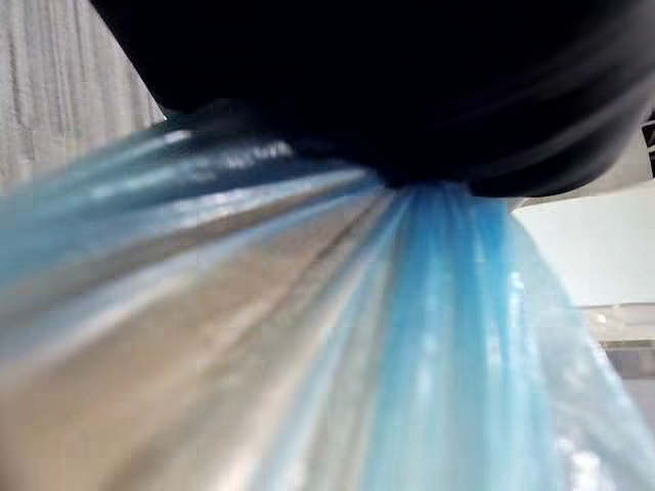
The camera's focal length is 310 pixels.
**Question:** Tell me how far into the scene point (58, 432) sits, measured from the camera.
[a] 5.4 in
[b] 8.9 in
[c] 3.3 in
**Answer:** c

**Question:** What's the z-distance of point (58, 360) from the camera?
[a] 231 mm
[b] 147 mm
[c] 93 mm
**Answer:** c

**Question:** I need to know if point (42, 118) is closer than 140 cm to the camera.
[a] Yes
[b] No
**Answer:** a

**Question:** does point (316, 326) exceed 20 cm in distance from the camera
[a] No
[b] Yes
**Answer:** a

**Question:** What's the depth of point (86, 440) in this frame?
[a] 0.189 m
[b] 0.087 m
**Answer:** b

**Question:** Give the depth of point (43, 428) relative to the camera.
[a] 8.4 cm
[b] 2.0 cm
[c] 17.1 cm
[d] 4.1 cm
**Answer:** a

